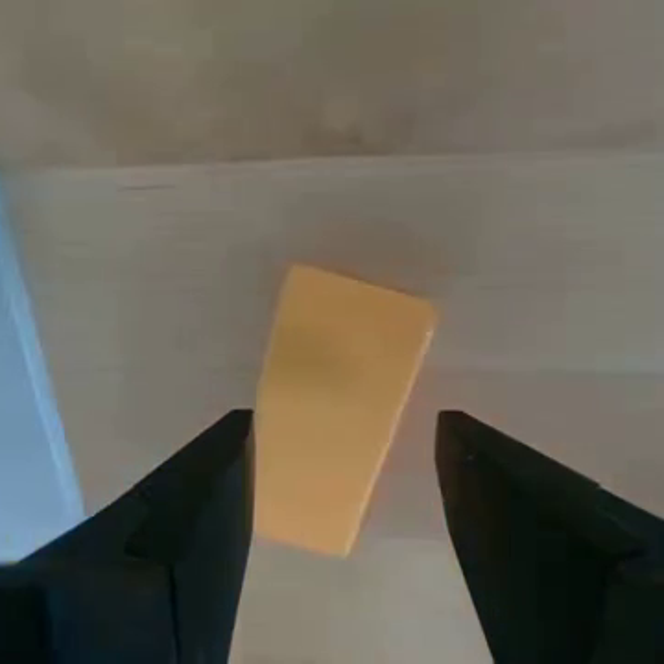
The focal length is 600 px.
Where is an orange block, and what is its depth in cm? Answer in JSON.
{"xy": [343, 404], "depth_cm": 11.9}
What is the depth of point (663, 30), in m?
0.099
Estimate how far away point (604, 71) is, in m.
0.103
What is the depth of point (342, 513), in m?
0.126
